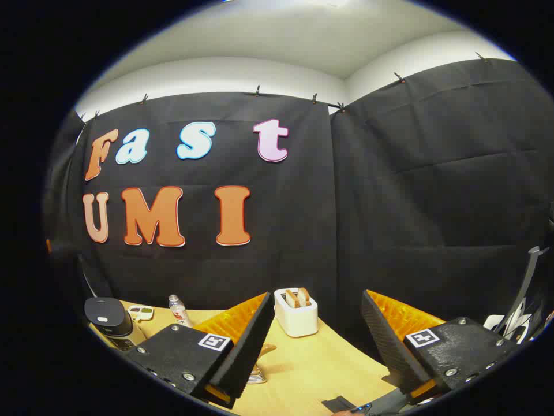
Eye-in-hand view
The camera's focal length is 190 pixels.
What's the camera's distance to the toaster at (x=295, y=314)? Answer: 46.5 cm
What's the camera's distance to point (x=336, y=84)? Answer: 155.5 cm
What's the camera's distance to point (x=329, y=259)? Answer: 88.5 cm
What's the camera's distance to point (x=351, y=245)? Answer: 79.4 cm
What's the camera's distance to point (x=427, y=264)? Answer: 44.8 cm
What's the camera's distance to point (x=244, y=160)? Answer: 82.2 cm
